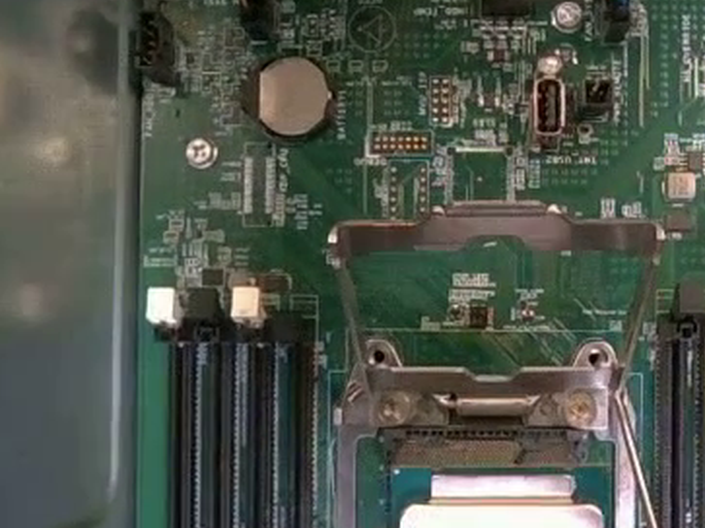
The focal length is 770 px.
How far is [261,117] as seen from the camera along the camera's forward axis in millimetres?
203

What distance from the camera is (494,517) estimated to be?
0.441 feet

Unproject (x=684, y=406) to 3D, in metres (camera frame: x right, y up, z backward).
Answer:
(0.084, -0.036, -0.183)

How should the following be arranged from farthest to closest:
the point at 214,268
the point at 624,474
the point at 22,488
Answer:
the point at 214,268, the point at 624,474, the point at 22,488

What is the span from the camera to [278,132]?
0.202 meters

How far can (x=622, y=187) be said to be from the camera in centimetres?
19.2

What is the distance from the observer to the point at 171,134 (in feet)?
0.693

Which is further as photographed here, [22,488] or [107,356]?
[107,356]

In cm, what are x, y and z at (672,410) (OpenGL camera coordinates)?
(8.1, -3.7, -18.3)

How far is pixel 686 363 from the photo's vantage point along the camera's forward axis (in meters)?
0.183

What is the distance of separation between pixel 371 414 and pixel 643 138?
0.326 feet

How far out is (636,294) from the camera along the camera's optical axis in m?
0.190

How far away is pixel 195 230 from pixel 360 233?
0.250 ft

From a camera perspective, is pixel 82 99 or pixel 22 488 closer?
pixel 22 488

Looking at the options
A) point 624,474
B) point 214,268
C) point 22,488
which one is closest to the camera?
point 22,488

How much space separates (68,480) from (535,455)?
10.9 cm

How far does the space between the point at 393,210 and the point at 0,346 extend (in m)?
0.096

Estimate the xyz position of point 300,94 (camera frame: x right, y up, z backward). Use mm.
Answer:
(-13, 43, -202)

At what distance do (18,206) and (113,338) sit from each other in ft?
0.158

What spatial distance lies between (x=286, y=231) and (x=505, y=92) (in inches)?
2.67

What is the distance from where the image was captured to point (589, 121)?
19.5 centimetres

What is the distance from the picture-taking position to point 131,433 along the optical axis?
8.00 inches

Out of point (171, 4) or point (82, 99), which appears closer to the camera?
point (82, 99)
